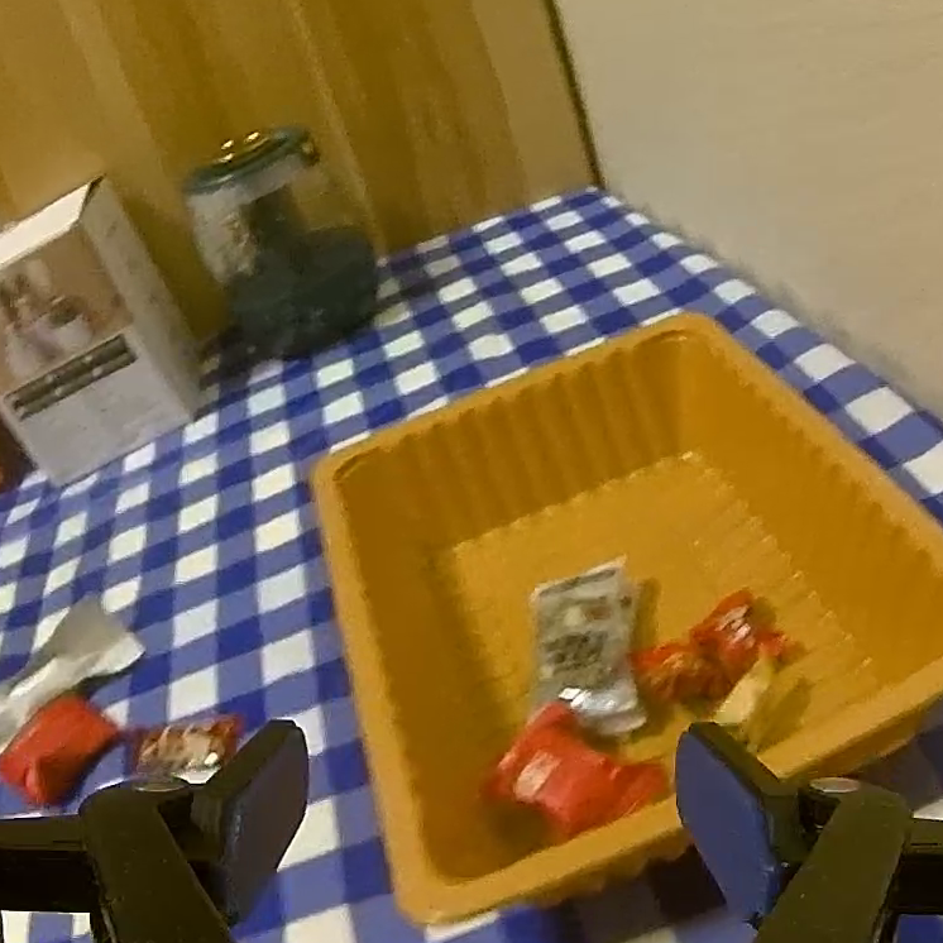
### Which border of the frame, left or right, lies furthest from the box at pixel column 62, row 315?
Right

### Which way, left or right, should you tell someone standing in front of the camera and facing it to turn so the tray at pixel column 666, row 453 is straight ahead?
Left

